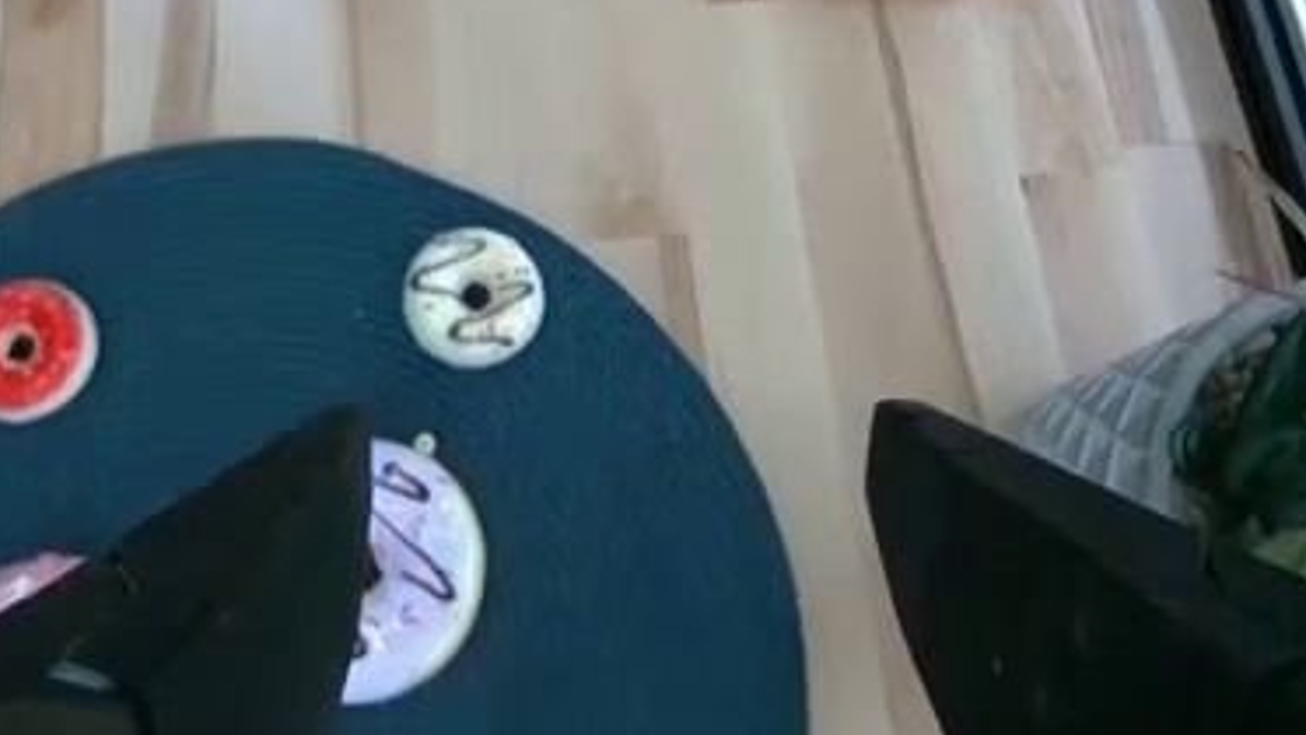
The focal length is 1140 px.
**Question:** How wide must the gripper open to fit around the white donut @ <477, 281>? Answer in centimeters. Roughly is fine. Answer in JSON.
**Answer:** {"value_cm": 5}

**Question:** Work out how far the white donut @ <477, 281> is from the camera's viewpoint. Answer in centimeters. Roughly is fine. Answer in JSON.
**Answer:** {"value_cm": 40}

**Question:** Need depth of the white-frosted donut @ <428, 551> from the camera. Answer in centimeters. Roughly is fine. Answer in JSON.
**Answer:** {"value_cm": 36}

